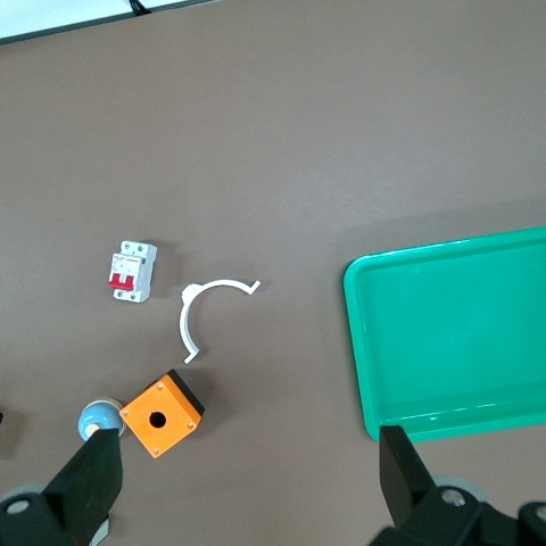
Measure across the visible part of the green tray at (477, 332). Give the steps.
True span ≈ 26.5 cm
Edge pixels: (463, 240), (492, 430)
Span in the image = √((492 - 463)² + (430 - 240)²) = 192 px
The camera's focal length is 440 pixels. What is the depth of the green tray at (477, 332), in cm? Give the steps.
Depth = focal length × true span / span in the image = 440 × 26.5 / 192 = 60.7 cm
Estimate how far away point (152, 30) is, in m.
0.60
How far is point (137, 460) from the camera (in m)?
0.64
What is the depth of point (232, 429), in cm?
63.3
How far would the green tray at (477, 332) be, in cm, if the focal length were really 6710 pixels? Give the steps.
Depth = focal length × true span / span in the image = 6710 × 26.5 / 192 = 926.1 cm
